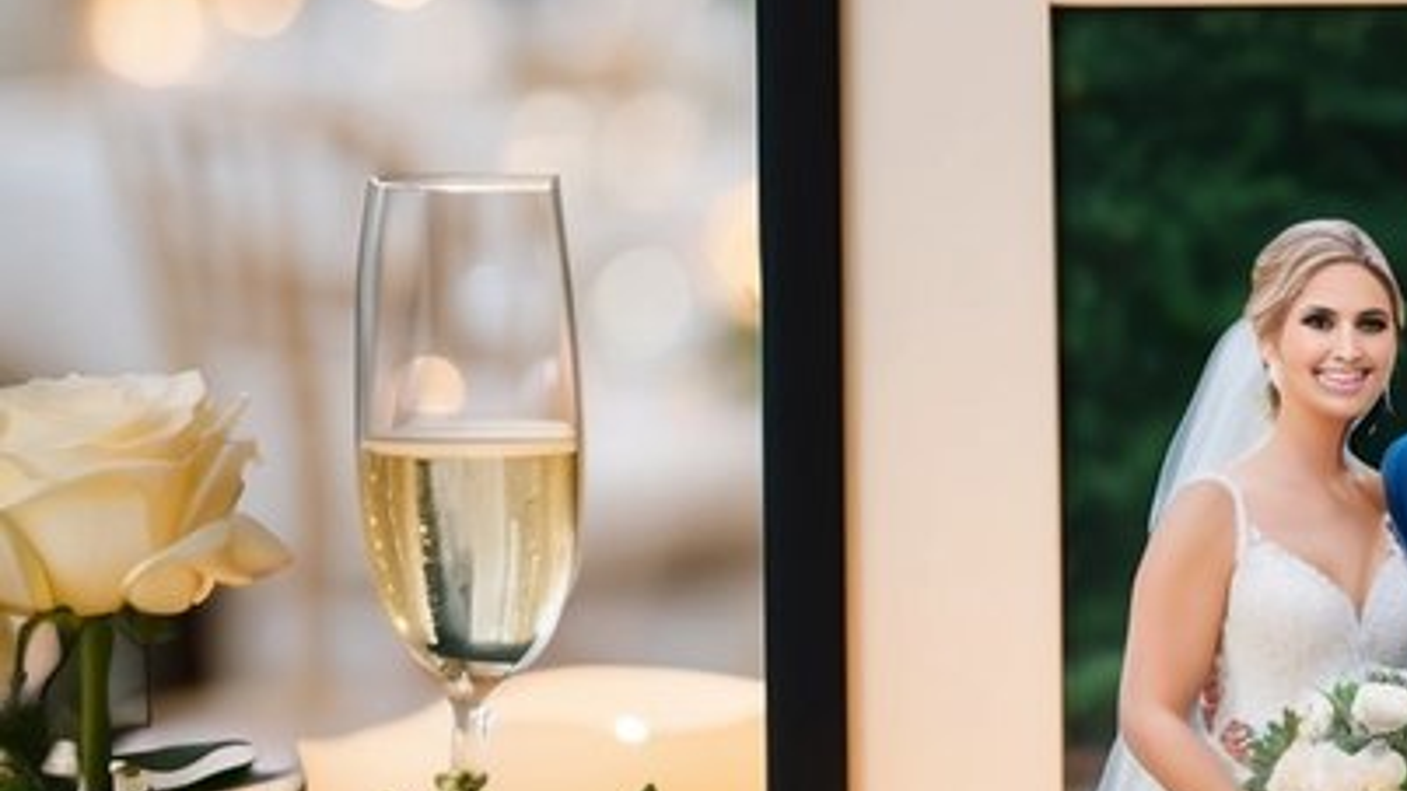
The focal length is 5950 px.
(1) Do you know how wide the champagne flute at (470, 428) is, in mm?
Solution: 41 millimeters
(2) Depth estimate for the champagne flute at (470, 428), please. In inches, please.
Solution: 42.4 inches
